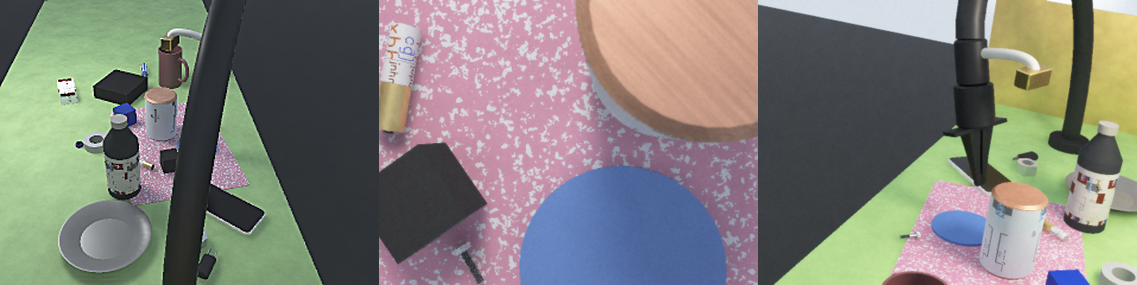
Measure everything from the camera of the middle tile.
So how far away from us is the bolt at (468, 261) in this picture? 9.4 inches from the camera.
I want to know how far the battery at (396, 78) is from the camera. It's 9.1 inches away.
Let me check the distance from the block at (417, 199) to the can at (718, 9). That's roughly 5.6 inches.
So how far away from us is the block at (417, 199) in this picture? Somewhere near 8.2 inches.
